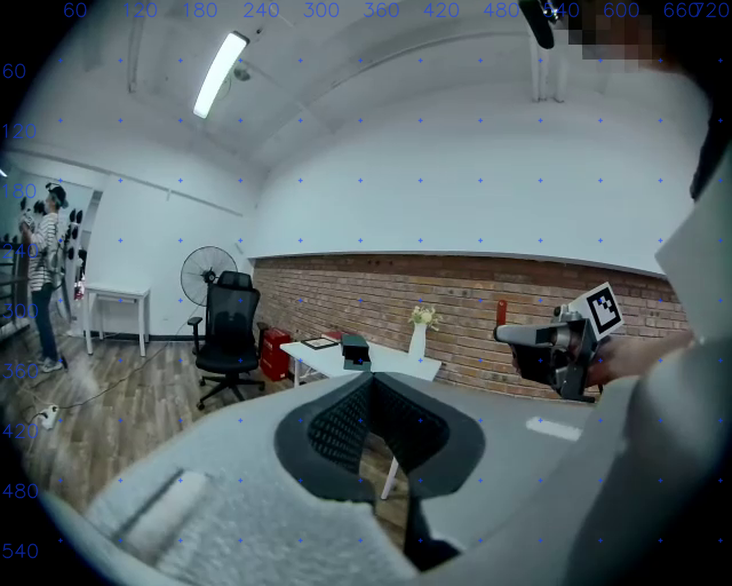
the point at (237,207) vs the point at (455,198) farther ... the point at (237,207)
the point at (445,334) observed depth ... 1.02 m
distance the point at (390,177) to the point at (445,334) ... 1.21 m
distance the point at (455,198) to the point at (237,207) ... 3.17 m
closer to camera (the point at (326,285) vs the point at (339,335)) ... the point at (339,335)
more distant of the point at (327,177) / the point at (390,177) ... the point at (327,177)
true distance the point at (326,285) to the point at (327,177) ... 1.14 m
